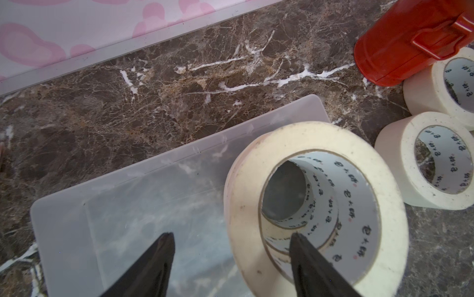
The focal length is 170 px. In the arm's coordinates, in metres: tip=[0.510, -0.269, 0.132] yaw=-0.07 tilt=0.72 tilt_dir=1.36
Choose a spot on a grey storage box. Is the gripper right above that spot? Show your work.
Grey storage box: at (128, 218)
Going straight down, the gripper lands at: (232, 241)
Gap right in the picture ≈ -0.106 m
Gap up in the picture ≈ 0.000 m
Picture right, in the arm's axes = (cos(yaw), sin(yaw)) = (cos(-0.07), sin(-0.07)) = (0.998, -0.070)
Picture up, in the arm's axes = (-sin(yaw), cos(yaw)) = (0.070, 0.998)
Move = gap right × picture right + gap up × picture up = -0.106 × (0.998, -0.070) + 0.000 × (0.070, 0.998) = (-0.106, 0.007) m
New position = tip + move = (0.510, -0.269) + (-0.106, 0.007) = (0.404, -0.262) m
Length of the move = √((-0.106)² + 0.007²) = 0.106 m
Lined up (within 0.02 m)? 0.106 ≥ 0.02, so no
